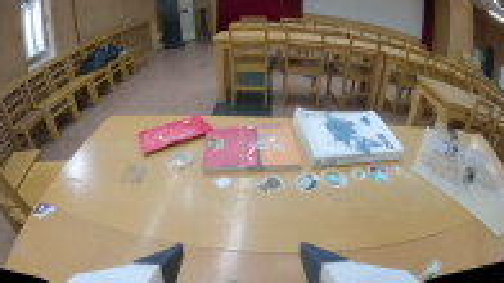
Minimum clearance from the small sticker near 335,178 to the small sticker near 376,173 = 72 millimeters
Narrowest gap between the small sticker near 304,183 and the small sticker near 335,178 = 15 millimeters
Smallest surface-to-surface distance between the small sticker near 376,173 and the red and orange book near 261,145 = 175 millimeters
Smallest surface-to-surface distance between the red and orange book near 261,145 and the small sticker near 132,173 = 147 millimeters
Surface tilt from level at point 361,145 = 2°
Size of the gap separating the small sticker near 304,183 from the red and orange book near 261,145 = 27 millimeters
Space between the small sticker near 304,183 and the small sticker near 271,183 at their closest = 28 millimeters
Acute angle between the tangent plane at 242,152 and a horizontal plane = 1°
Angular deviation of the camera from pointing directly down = 54°
